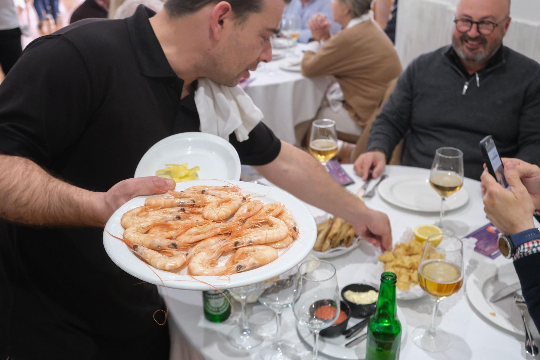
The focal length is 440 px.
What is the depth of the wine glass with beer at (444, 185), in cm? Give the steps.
Opposite edges: (456, 148), (444, 233)
Real size across the view ≈ 32.0 cm
Apparent size = √((456 - 444)² + (233 - 148)²) = 86 px
Distance from the camera = focal length × real size / apparent size = 440 × 32.0 / 86 = 163.7 cm
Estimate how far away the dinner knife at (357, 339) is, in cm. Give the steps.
Opposite edges: (345, 346), (367, 333)
Real size across the view ≈ 6.6 cm
Apparent size = √((367 - 345)² + (346 - 333)²) = 26 px
Distance from the camera = focal length × real size / apparent size = 440 × 6.6 / 26 = 111.7 cm
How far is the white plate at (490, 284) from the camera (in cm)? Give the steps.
Opposite edges: (482, 261), (539, 338)
Real size across the view ≈ 28.3 cm
Apparent size = √((539 - 482)² + (338 - 261)²) = 96 px
Distance from the camera = focal length × real size / apparent size = 440 × 28.3 / 96 = 129.7 cm
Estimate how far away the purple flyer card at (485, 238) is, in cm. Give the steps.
Opposite edges: (478, 228), (497, 256)
Real size across the view ≈ 12.0 cm
Apparent size = √((497 - 478)² + (256 - 228)²) = 34 px
Distance from the camera = focal length × real size / apparent size = 440 × 12.0 / 34 = 155.3 cm
